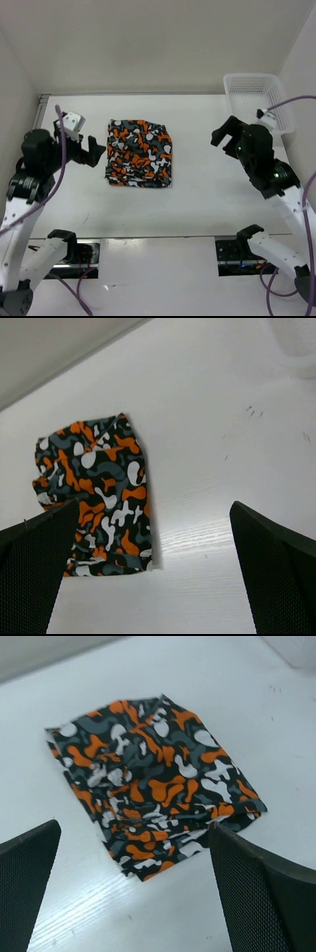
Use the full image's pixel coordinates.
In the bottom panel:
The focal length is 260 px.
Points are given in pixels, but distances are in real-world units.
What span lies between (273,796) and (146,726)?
0.865 feet

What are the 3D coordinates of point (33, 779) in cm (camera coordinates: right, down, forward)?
(-22.4, -2.7, 45.1)

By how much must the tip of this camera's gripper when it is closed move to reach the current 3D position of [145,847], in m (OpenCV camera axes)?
(-0.005, 0.066, 0.256)

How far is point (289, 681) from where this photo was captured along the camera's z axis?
600 millimetres

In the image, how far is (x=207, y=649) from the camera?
0.619m

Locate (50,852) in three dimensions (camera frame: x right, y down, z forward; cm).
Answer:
(-5.6, 3.0, 13.0)

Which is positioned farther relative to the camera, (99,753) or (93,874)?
(99,753)

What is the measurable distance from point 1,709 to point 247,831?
1.726 feet

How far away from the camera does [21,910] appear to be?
99 millimetres

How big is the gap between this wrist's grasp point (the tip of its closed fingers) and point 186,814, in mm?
275

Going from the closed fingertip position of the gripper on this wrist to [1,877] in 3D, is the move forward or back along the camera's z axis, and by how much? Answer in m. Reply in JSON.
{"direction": "back", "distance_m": 0.064}

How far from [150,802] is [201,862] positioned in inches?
5.08

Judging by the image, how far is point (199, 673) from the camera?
58.7 cm

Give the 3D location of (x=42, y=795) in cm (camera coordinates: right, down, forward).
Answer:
(-20.2, 0.2, 44.1)

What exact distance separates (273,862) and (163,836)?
0.318 meters

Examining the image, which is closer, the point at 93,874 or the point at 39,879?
the point at 39,879

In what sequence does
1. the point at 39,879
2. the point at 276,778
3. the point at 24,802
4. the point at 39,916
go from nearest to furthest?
1. the point at 39,879
2. the point at 39,916
3. the point at 24,802
4. the point at 276,778

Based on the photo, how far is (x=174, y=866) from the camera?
1.366ft

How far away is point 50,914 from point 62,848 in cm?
9.7

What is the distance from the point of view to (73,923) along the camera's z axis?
0.370 metres

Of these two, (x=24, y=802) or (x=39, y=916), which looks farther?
(x=24, y=802)

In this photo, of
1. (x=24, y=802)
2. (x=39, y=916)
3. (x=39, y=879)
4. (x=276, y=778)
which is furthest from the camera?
(x=276, y=778)

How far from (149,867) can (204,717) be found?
0.323m

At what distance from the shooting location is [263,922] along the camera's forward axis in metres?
0.082

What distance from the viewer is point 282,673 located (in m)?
0.608

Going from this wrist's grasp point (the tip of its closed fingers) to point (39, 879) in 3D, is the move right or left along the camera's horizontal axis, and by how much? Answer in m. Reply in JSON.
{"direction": "left", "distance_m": 0.040}

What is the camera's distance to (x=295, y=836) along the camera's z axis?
0.457 m
